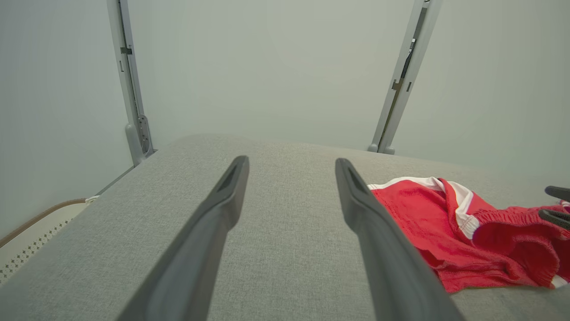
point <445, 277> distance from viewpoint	0.234 m
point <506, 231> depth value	0.246 m
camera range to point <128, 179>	0.365 m
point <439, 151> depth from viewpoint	0.891 m
